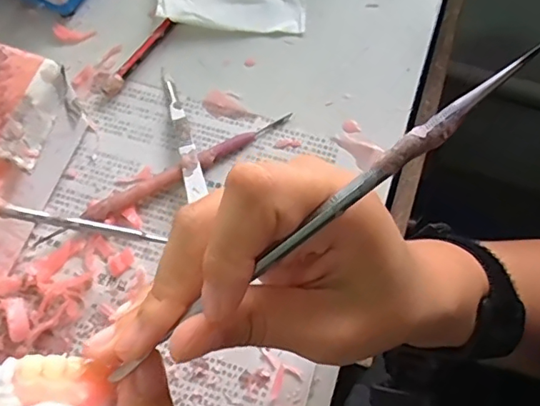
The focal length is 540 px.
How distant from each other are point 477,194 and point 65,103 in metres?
1.158

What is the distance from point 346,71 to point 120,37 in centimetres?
16.2

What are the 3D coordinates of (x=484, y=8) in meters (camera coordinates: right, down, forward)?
(0.352, -0.318, 0.869)

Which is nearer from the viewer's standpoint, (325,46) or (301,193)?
(301,193)

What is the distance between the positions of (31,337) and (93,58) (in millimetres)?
192

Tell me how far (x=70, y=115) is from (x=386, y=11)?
235 mm

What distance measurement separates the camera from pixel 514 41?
909 millimetres

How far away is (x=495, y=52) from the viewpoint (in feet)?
3.118

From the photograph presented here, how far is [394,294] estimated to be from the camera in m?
0.183

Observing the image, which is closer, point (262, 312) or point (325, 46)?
point (262, 312)

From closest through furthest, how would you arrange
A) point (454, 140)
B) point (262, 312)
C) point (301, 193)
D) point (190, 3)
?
point (301, 193) → point (262, 312) → point (190, 3) → point (454, 140)

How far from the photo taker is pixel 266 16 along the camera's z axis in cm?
38.6

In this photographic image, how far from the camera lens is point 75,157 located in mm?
344

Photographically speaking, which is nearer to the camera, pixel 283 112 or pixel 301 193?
pixel 301 193

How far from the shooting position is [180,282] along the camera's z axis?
169 millimetres

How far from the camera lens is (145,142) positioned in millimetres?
349

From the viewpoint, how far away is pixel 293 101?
1.170 feet

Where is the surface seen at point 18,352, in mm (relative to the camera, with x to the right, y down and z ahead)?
(-135, 80, 296)

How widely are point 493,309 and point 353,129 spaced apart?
0.148m

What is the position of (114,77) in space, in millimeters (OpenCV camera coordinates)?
(-103, -83, 356)

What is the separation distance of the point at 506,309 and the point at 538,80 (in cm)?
83.2

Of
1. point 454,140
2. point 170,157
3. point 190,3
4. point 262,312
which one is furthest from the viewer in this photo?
point 454,140

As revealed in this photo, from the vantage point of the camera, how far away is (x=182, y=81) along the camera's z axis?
366mm
